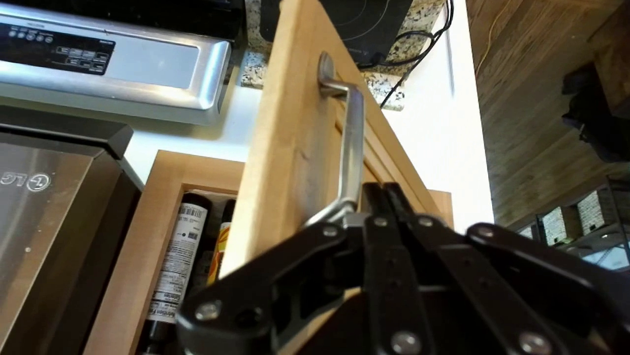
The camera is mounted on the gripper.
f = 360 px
Q1. I want to know how far the point at <509, 166> is from the camera.
A1. Looks like 122.7 inches.

Q2. Say which is more distant from the camera: the point at <585, 62> or the point at <80, 49>.
A2. The point at <585, 62>, I'd say.

Q3. depth from camera for the point at <69, 269>
A3. About 12.6 inches.

Q4. Roughly how far is the point at <509, 166> from the point at <585, 62> in the actual scene?
A4. Close to 47.7 inches.

